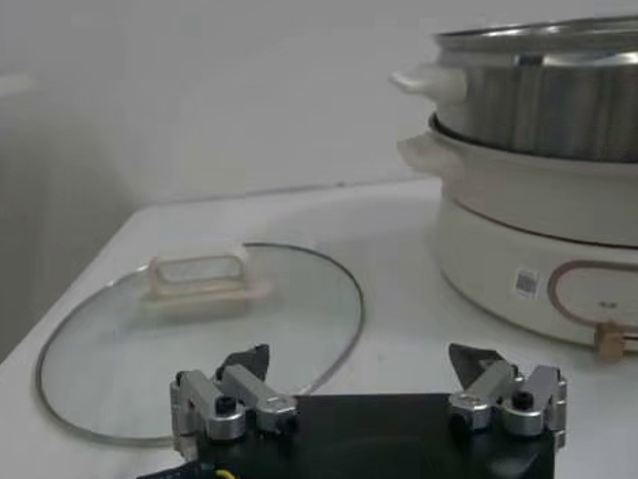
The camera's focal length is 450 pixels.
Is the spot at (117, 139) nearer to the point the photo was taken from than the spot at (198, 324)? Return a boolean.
False

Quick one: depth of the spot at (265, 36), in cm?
Approx. 62.6 centimetres.

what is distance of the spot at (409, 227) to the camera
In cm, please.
Approx. 56.4 centimetres.

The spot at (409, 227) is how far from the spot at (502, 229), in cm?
Approx. 23.6 centimetres.

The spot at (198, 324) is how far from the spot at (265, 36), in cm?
Approx. 41.8 centimetres.

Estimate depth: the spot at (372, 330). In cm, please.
Approx. 38.0 centimetres.

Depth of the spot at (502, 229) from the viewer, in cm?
Approx. 32.9 centimetres.

